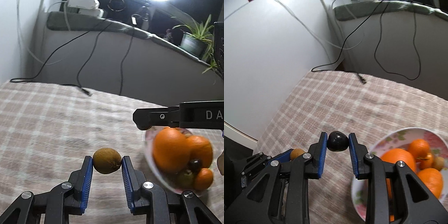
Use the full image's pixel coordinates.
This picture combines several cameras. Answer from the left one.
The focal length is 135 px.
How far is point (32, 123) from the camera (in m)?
0.21
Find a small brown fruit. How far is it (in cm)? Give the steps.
Position in the image: (107, 160)
Edges: (92, 160), (121, 160)
Span in the image = 121 - 92 = 29 px
Real span: about 2.5 cm
Distance = focal length * real span / span in the image = 135 * 2.5 / 29 = 11.6 cm
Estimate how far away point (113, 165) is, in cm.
11.3
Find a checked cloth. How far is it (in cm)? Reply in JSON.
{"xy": [22, 132], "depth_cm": 19.3}
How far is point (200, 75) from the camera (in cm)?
59.1
